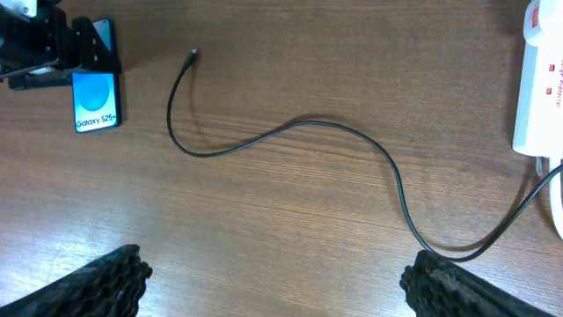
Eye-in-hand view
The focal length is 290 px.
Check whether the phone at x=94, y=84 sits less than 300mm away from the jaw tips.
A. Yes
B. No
B

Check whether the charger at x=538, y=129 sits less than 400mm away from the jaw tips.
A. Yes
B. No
A

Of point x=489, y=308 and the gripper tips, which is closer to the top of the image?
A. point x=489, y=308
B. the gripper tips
B

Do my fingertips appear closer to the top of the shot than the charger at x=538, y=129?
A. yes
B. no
B

